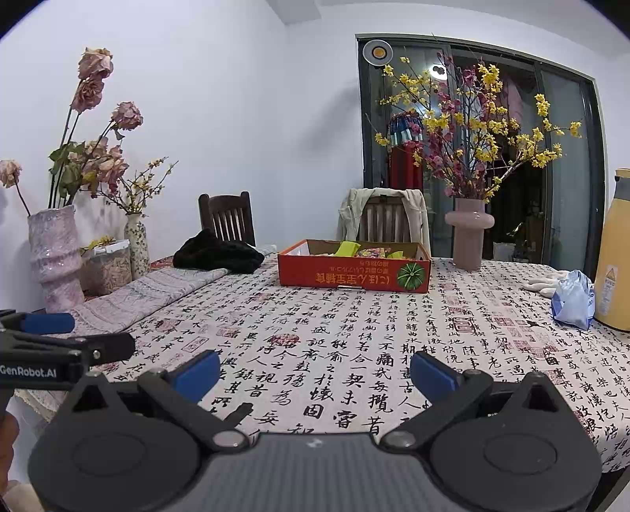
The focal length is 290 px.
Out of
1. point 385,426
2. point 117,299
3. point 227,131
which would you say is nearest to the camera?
point 385,426

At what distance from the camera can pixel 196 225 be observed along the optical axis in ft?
3.84

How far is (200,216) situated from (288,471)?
4.229ft

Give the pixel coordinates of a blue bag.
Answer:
[573, 301]

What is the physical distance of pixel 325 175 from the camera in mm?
2136

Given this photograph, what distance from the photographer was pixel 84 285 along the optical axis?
2.003ft

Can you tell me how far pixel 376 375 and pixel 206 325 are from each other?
0.28 meters

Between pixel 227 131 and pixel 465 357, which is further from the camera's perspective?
pixel 227 131

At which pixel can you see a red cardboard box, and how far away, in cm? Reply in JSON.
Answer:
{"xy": [352, 273], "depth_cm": 60.3}

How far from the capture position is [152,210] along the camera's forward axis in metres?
0.89

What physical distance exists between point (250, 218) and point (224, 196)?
234 millimetres

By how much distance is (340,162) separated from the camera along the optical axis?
2107 mm

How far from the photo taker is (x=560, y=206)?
5.948 ft

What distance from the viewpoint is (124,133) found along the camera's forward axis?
0.71 meters

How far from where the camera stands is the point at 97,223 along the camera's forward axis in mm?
668

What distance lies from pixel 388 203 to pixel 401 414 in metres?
1.51

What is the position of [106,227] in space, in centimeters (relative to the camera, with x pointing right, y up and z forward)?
(-63.0, 17.1, 70.1)

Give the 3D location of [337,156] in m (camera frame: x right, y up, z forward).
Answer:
(0.164, 0.978, 2.096)

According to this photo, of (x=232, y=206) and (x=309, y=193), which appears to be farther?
(x=309, y=193)
